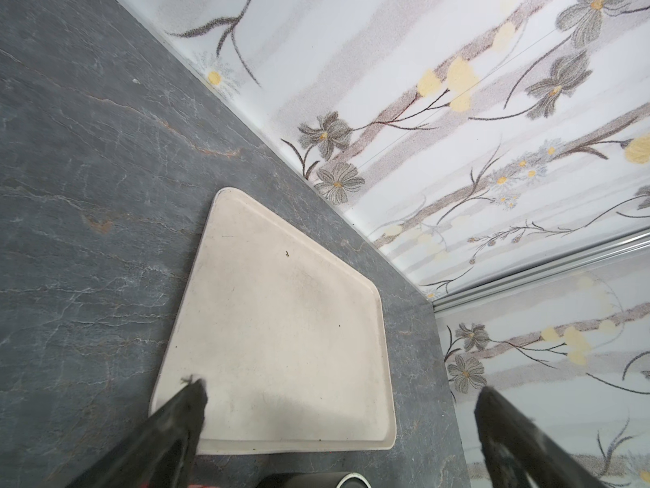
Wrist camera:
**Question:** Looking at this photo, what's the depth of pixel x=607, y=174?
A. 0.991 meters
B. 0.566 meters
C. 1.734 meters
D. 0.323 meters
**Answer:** B

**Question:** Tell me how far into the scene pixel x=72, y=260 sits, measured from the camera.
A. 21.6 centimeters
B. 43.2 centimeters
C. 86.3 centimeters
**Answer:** A

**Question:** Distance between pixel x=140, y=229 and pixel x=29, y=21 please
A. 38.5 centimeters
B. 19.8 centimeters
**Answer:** B

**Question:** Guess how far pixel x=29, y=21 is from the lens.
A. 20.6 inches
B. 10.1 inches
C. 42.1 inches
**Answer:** B

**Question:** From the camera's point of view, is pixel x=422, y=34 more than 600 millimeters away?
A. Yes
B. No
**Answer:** B

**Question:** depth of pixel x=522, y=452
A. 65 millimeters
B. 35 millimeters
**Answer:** A

